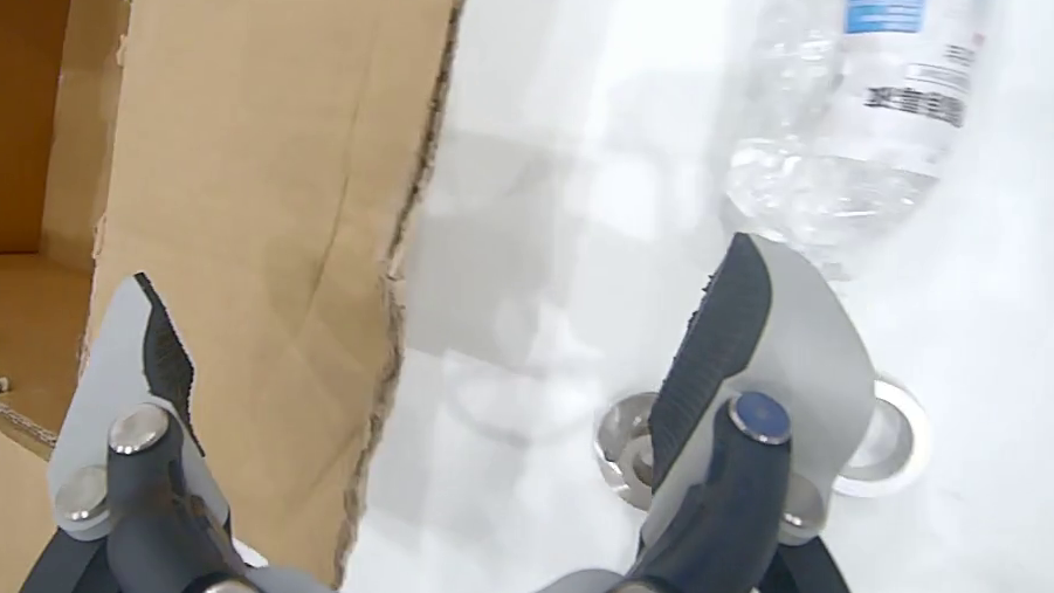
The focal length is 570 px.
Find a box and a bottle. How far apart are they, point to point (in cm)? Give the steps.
Box: at (85, 16), depth ≈ 43.2 cm
Bottle: at (876, 4), depth ≈ 17.9 cm
Difference in the image plane ≈ 43.4 cm
Depth difference = 43.2 - 17.9 = 25.3 cm
Total distance = √(difference in the image plane² + depth difference²) = √(43.4² + 25.3²) = 50.2 cm
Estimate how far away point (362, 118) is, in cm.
14.6
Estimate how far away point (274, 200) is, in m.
0.16
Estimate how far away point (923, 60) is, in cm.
17.4
